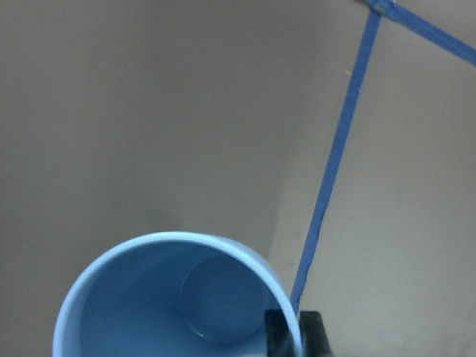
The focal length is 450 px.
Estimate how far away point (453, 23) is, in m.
0.306
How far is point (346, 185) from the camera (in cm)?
30.1
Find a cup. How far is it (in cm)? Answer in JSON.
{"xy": [170, 304], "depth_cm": 22.5}
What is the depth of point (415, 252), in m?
0.348
